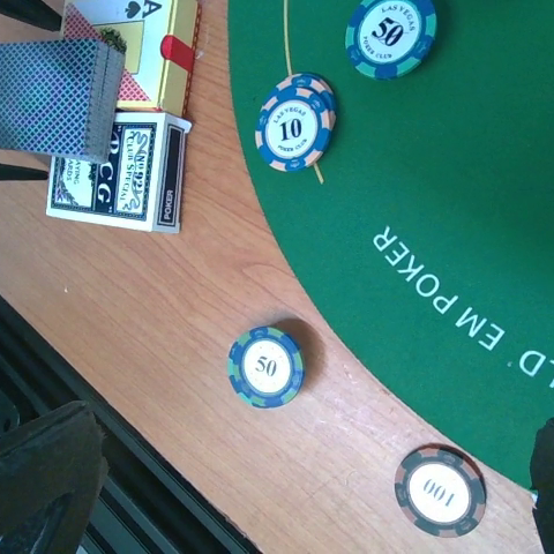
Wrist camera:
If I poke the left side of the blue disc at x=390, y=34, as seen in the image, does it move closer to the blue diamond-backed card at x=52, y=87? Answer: no
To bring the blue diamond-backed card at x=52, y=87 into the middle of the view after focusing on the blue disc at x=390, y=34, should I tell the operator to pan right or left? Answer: left
